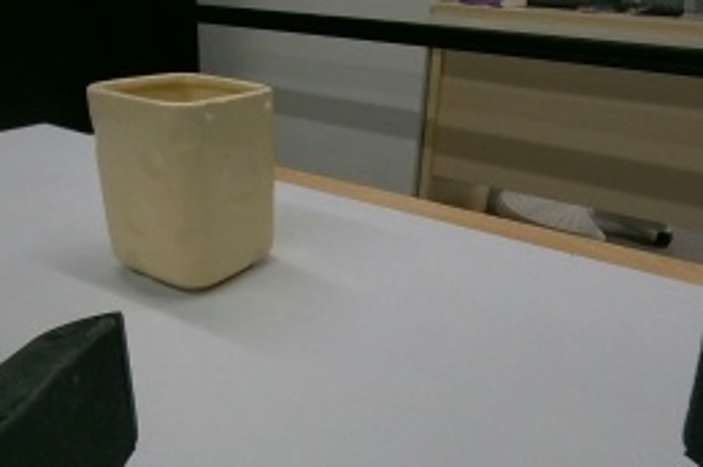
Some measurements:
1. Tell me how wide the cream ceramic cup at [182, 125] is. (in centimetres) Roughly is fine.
That'd be about 10 centimeters.
